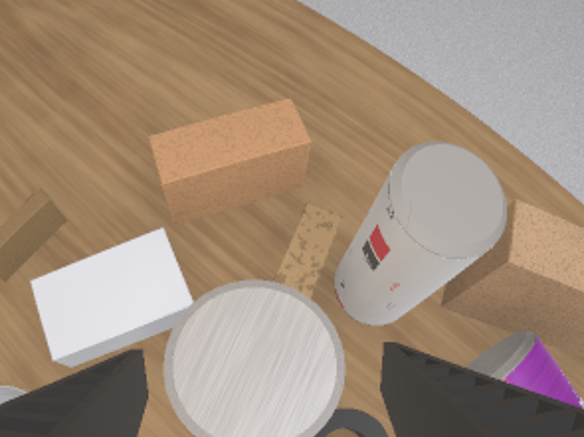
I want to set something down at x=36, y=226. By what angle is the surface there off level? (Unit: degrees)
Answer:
89
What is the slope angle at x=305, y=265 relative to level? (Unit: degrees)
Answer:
0
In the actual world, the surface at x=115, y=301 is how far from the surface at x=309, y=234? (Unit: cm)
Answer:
11.9
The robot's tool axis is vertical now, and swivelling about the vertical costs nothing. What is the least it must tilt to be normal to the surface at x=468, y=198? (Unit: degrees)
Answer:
0
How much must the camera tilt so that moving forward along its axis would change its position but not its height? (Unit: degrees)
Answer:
65
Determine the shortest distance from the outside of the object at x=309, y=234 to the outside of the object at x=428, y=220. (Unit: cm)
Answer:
0.9
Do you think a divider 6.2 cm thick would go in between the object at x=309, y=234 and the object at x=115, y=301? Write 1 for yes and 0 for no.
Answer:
0
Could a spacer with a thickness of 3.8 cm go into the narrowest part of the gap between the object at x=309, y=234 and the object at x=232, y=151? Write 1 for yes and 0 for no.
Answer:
0
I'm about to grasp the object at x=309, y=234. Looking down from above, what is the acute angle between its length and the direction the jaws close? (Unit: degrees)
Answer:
65
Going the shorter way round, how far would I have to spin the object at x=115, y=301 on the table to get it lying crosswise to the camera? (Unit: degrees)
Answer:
26
